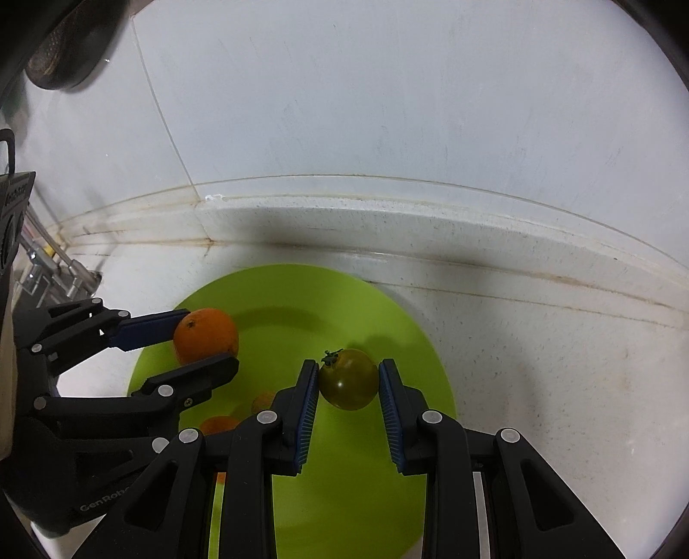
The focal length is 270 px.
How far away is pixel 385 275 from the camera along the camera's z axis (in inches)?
7.94

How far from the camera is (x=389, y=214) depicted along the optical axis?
0.181 meters

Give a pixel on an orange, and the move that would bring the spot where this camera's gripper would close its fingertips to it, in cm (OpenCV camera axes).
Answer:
[206,330], offset (-7.9, -1.7, 0.1)

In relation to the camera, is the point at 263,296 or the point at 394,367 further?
the point at 263,296

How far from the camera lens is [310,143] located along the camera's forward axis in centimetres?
15.7

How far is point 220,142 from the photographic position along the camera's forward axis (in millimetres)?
161

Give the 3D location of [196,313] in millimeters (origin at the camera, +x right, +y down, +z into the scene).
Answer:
(-88, 10, 135)

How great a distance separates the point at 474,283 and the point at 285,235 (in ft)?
0.524

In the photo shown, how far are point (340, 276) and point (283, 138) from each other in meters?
0.105

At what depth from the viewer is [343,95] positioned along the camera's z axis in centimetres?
12.4

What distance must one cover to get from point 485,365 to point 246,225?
0.719ft

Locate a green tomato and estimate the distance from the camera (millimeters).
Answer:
[348, 379], 112 millimeters

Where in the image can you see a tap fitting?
[83, 277]

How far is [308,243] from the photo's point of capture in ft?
0.722

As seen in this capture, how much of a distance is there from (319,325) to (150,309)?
0.580 ft

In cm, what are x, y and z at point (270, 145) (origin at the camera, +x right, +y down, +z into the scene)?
(-5.6, -10.7, 16.2)

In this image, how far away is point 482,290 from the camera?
0.187 metres

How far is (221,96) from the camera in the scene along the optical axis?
12.7 centimetres

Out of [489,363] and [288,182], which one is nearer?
[489,363]

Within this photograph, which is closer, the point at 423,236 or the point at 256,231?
the point at 423,236

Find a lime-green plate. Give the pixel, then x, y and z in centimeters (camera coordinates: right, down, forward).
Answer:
[276, 292], at (-5.0, -0.2, 17.9)
